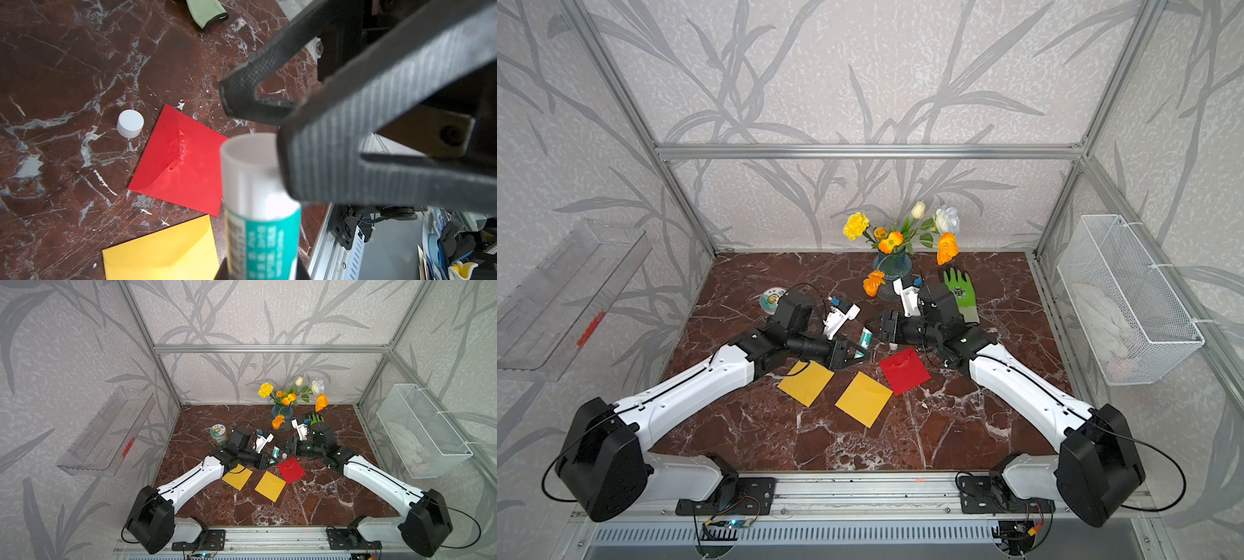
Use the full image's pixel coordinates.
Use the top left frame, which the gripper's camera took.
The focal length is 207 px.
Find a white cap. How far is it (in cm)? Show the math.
Location: (130, 123)
Edges: (124, 137), (134, 110)
Span in the image = √((134 − 124)² + (137 − 110)²) = 29 px
True span ≈ 3.0 cm
Depth = focal length × true span / span in the image = 207 × 3.0 / 29 = 21.4 cm
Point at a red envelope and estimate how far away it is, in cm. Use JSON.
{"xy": [180, 162], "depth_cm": 26.0}
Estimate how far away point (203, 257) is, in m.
0.25
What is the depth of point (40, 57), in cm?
20.7
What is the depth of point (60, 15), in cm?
22.8
